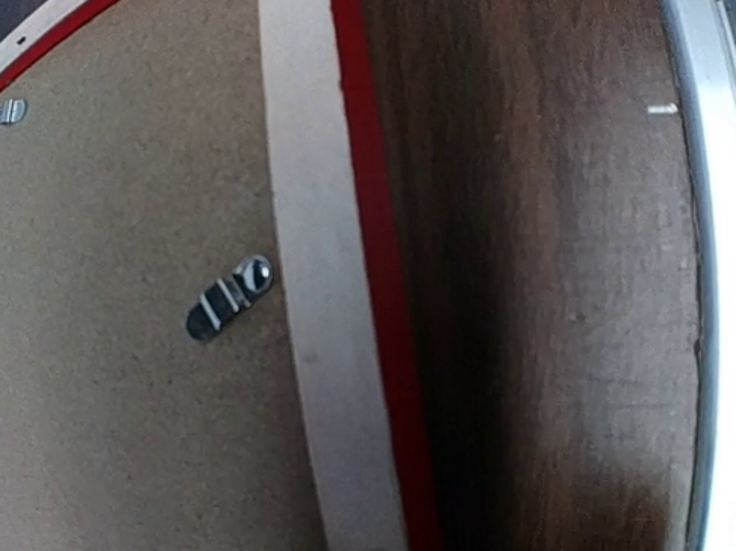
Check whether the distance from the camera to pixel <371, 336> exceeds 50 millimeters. Yep
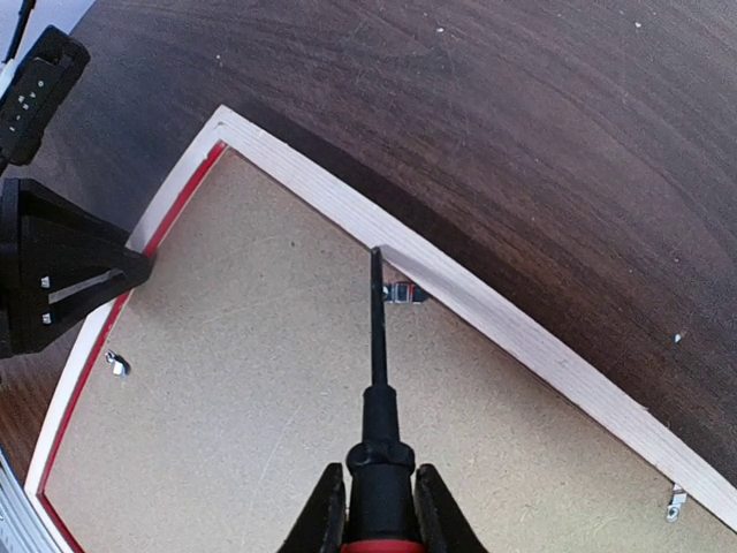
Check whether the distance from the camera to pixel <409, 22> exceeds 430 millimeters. Nope
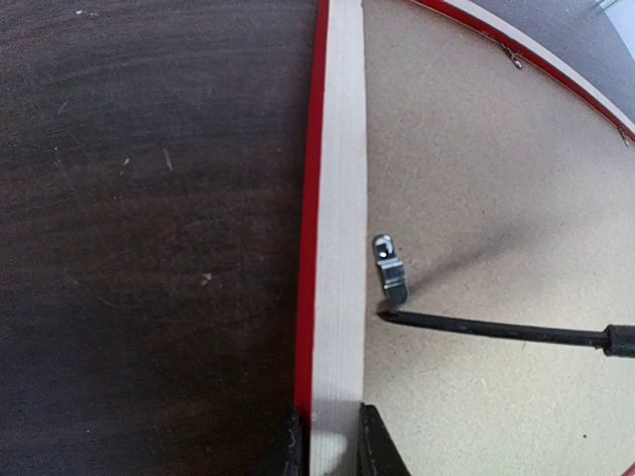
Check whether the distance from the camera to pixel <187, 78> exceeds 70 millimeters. Yep
